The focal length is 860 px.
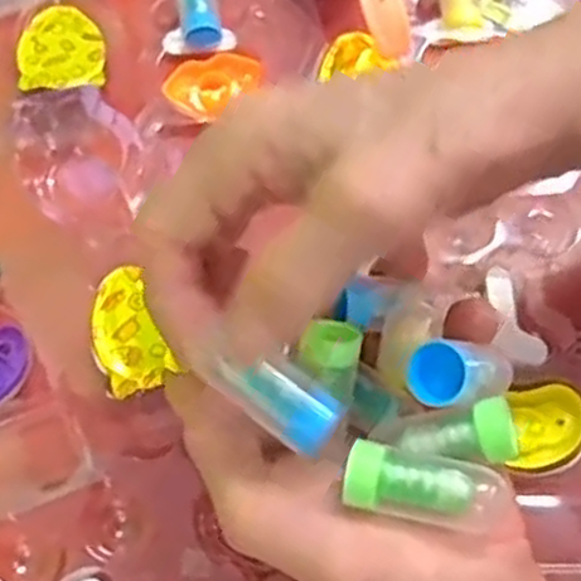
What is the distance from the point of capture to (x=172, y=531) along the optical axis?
1.078 ft

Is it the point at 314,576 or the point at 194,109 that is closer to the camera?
the point at 314,576

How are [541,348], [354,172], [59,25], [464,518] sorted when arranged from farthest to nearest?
[59,25]
[541,348]
[464,518]
[354,172]

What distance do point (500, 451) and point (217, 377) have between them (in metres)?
0.086

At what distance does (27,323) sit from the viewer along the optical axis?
358 mm

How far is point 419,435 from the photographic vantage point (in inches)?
10.19

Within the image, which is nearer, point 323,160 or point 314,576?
point 323,160

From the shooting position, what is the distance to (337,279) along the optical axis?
21.9 centimetres

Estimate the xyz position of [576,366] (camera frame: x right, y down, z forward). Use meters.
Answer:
(0.128, 0.034, 0.384)

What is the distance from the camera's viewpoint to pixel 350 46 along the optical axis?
1.354 feet

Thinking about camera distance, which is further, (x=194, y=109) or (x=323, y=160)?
(x=194, y=109)

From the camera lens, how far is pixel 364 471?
0.244 m

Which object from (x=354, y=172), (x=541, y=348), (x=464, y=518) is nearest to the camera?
(x=354, y=172)

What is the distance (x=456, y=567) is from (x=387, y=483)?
0.030m

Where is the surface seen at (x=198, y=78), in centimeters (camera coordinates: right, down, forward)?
(-4.3, -10.0, 40.8)

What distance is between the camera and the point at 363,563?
0.240 metres

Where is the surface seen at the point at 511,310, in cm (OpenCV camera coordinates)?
(9.7, 0.9, 37.7)

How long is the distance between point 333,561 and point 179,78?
9.78 inches

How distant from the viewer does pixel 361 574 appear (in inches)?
9.43

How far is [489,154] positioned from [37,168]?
0.238 meters

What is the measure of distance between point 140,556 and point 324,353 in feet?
0.394

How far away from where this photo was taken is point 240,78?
1.351 ft

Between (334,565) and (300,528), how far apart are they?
0.047 feet
